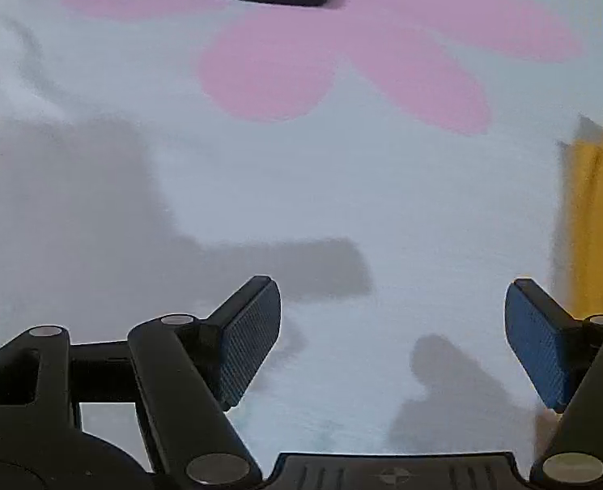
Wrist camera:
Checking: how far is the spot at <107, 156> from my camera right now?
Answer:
26.3 cm
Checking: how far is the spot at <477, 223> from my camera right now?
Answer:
24.7 cm
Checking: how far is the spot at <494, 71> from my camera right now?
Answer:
28.8 cm
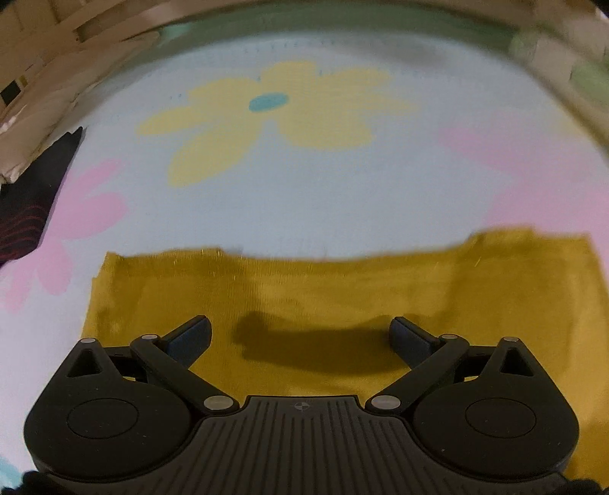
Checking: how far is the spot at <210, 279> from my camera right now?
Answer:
17.8 cm
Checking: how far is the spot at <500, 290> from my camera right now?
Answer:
14.8 cm
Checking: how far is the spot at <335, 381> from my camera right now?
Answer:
13.9 cm
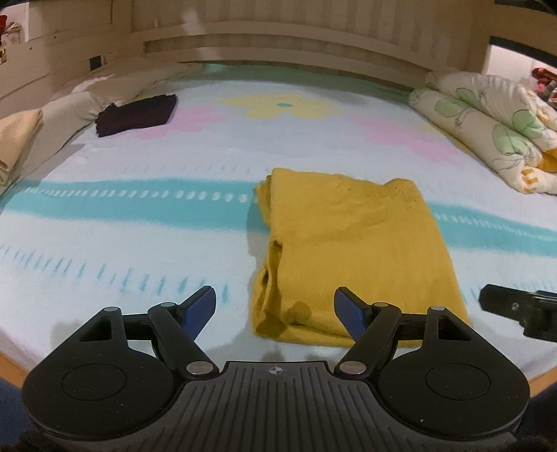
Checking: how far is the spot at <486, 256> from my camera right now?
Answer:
27.0 cm
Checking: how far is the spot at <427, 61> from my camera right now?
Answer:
93.2 cm
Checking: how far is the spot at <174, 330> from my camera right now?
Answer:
7.8 cm
